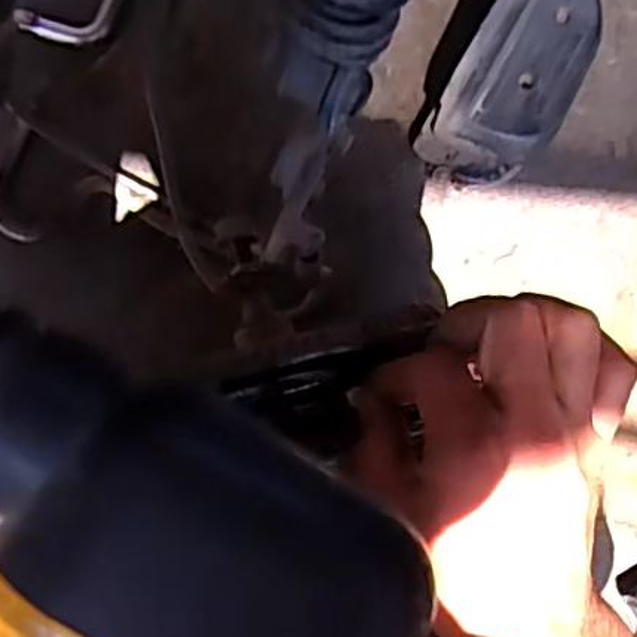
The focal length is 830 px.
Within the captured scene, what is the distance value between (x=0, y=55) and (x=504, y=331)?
32.3 centimetres

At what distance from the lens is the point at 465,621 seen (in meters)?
0.291

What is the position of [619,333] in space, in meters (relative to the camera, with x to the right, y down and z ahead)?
(0.241, 0.012, 0.649)

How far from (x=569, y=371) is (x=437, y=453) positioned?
0.060m

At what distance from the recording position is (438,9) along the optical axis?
2.232ft

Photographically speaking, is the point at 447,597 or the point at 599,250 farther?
the point at 599,250

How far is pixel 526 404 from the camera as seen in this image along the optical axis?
29.6 cm

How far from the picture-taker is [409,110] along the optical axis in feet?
2.200

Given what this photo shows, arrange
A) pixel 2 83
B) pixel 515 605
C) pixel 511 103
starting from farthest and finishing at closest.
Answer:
1. pixel 511 103
2. pixel 2 83
3. pixel 515 605

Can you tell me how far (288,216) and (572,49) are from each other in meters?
0.336

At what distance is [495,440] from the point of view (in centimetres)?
28.5

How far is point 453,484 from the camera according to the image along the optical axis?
0.289 metres

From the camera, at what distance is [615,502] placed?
0.635m

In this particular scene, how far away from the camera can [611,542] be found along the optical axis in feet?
2.055

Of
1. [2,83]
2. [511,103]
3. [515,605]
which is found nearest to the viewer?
[515,605]

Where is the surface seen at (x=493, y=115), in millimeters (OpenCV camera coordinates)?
(131, -146, 637)

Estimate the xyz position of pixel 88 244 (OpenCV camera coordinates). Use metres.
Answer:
(-0.164, -0.050, 0.632)

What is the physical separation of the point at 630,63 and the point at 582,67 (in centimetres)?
5.9

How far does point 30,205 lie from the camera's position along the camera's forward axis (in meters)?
0.631

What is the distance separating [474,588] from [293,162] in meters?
0.238

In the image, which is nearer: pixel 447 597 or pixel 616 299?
pixel 447 597

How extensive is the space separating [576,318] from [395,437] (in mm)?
85

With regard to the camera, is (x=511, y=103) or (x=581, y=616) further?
(x=511, y=103)
